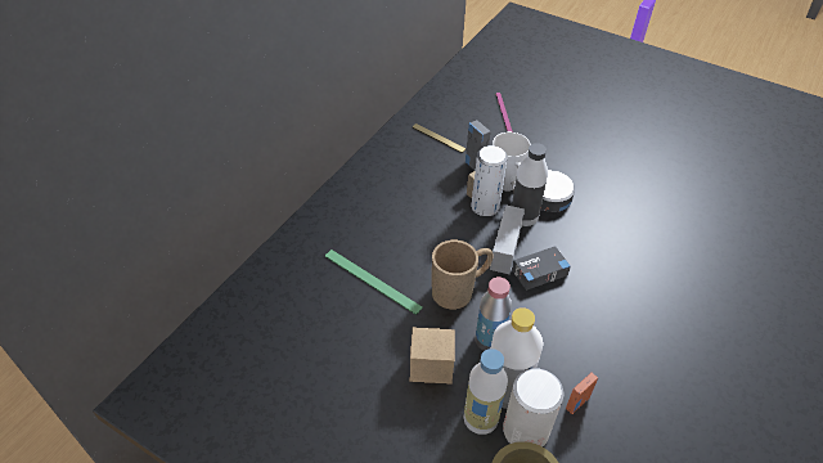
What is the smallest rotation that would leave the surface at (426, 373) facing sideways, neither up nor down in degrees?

0°

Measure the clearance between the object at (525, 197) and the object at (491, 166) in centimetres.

2 cm

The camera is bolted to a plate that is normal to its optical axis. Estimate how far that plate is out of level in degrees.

42°

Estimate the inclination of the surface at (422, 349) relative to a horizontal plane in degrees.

0°

